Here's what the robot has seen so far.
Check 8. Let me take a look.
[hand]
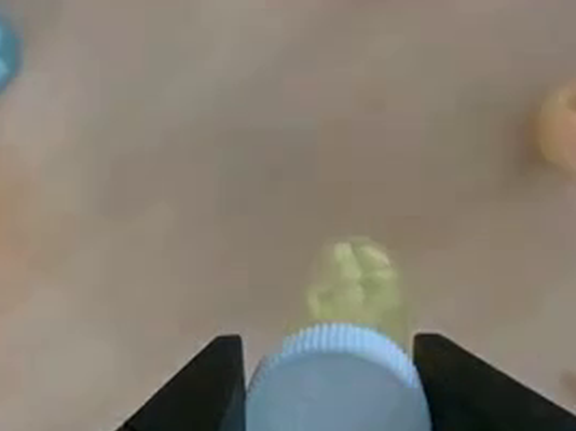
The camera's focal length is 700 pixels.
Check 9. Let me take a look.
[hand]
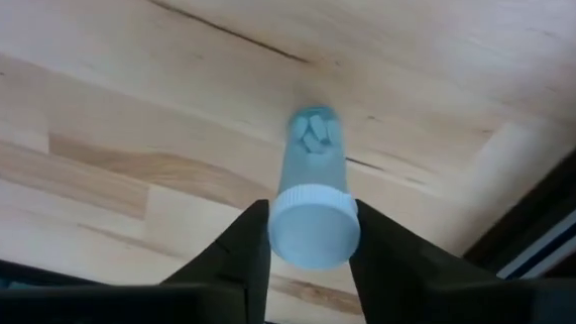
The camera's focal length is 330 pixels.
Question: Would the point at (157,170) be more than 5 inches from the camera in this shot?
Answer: Yes

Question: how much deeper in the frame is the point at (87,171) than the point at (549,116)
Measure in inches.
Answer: 1.0

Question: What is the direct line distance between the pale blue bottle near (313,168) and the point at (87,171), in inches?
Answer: 5.0

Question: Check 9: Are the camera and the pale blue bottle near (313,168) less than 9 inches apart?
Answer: Yes

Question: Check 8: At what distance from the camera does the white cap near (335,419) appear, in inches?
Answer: 3.6

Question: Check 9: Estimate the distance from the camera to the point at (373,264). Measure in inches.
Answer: 3.2

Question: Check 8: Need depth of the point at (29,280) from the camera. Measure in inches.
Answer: 7.5

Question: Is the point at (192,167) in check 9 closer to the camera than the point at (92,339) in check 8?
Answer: Yes

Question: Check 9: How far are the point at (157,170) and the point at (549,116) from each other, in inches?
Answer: 7.1

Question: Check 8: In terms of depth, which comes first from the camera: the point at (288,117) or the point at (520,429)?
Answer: point at (520,429)

